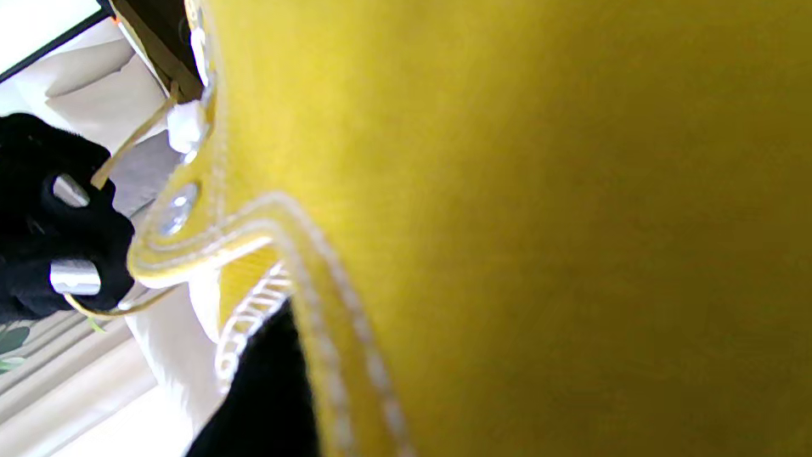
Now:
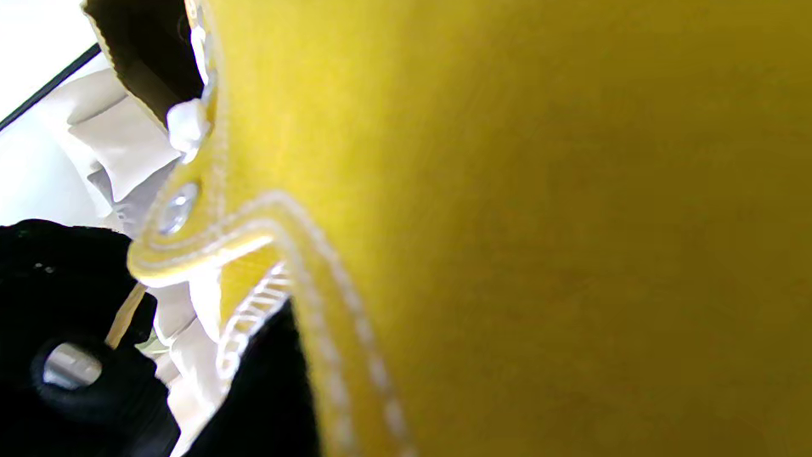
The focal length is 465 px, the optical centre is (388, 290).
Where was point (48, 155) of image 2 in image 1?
hidden
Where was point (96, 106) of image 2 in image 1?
[75, 82]
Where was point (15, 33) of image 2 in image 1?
[2, 3]
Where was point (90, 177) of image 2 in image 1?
hidden
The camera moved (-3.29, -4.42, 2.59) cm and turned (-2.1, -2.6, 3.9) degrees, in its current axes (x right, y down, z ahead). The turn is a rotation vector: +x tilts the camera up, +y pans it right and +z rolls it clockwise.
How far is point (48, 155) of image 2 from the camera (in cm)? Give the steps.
Match in image 1: hidden, so can't triangulate
Depth by eye ≈ 81.2 cm
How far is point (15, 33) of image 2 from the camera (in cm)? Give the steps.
Match in image 1: (2, 3)
Lens distortion: too large to triangulate
Depth by eye ≈ 77.5 cm
